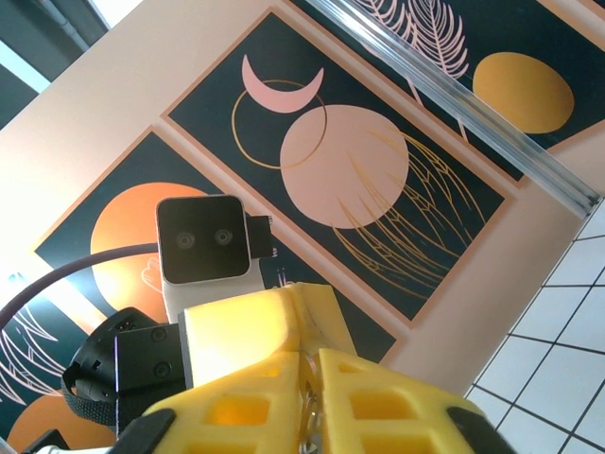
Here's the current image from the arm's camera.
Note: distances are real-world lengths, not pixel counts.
If I drew a straight line from point x=128, y=197 to point x=461, y=402, how long would it be?
The Euclidean distance from point x=128, y=197 to point x=461, y=402 measures 72.8 cm.
At what distance from the camera does point x=368, y=78 appear?
In this image, the depth of point x=368, y=78 is roughly 75.0 cm.
Tell me which of point x=148, y=179 and point x=461, y=402 is more distant from the lens.
Comparing point x=148, y=179 with point x=461, y=402, the object at greater depth is point x=148, y=179.
So how far away from us is point x=251, y=26 in this picture?
Seen from the camera, point x=251, y=26 lies at a depth of 75.1 cm.
What's the z-distance of point x=128, y=197 from the camera?
From where the picture was taken, point x=128, y=197 is about 69.4 cm away.
